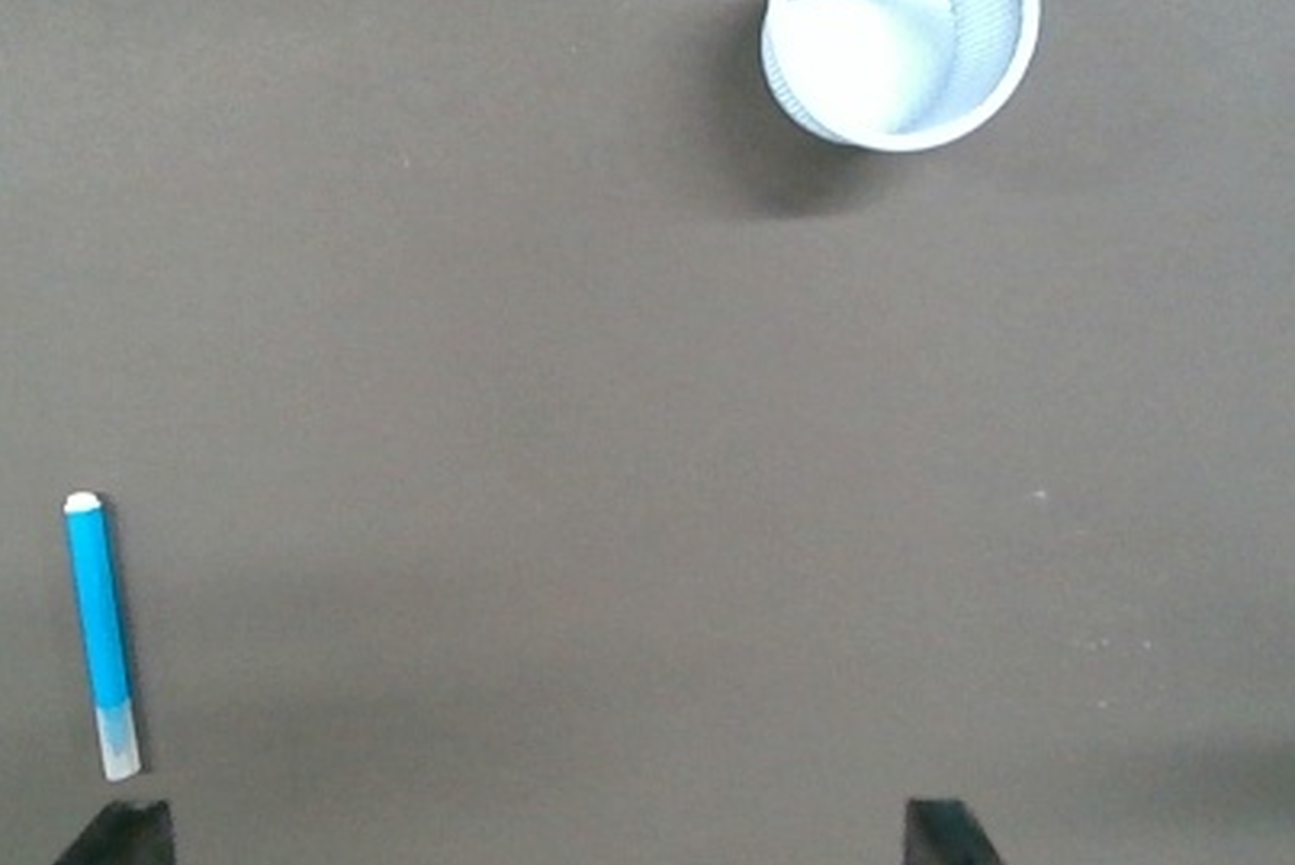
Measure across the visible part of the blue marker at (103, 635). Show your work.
Real size: about 13.5 cm
Endpoints: (81, 492), (125, 775)
Size in the image = sqrt((125 - 81)^2 + (775 - 492)^2) = 286 px
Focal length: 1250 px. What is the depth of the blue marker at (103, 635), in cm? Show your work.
Distance from the camera = focal length * real size / size in the image = 1250 * 13.5 / 286 = 59.0 cm
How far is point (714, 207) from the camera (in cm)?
52.4
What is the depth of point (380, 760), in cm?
57.0
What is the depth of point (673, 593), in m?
0.553
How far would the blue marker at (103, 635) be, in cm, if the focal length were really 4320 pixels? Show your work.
Distance from the camera = focal length * real size / size in the image = 4320 * 13.5 / 286 = 203.9 cm
